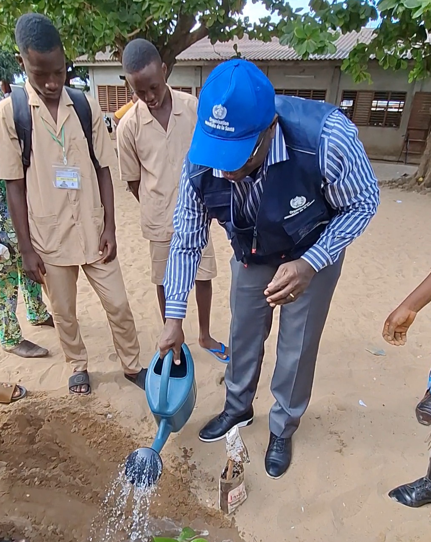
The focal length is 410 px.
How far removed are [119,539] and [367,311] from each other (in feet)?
8.20

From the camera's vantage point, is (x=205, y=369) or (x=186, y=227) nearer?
(x=186, y=227)

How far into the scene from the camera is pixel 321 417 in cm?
226

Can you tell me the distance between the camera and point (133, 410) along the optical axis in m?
2.28

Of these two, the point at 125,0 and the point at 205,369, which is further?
the point at 125,0

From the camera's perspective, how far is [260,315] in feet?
6.01

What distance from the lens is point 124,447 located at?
2.05 metres

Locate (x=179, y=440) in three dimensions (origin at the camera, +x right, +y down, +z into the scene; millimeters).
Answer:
(-187, 871, 2101)

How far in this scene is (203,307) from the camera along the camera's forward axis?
2.67 metres

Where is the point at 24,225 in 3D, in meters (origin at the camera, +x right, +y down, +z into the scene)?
(-0.93, -0.22, 1.98)

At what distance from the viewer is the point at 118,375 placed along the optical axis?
2531mm

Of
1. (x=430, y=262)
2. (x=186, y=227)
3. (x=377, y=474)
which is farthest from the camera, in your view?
(x=430, y=262)

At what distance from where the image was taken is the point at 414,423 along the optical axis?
2240mm

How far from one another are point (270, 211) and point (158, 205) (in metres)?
1.10

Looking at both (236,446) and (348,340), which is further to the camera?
(348,340)

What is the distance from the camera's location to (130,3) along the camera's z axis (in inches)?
200

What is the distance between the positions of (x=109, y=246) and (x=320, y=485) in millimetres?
1542

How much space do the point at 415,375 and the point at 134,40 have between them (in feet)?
8.47

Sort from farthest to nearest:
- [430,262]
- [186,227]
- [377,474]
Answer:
1. [430,262]
2. [377,474]
3. [186,227]

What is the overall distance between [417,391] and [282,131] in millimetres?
1901

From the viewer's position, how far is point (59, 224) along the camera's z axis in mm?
1998

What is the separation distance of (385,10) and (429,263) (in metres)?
2.79

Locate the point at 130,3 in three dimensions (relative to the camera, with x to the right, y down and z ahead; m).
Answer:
(-1.06, -3.34, 5.08)
